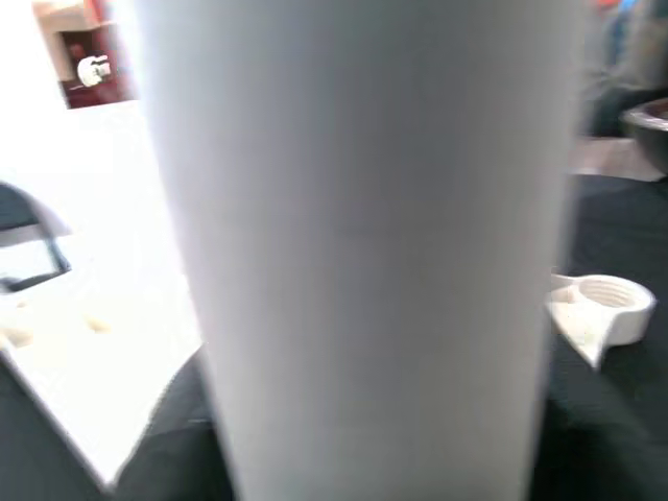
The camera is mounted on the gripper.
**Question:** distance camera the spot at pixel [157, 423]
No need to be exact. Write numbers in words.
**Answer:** six centimetres

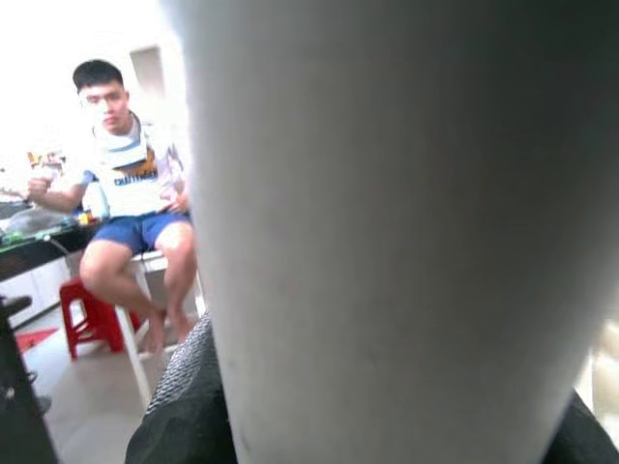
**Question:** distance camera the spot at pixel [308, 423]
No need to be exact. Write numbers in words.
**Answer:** six centimetres

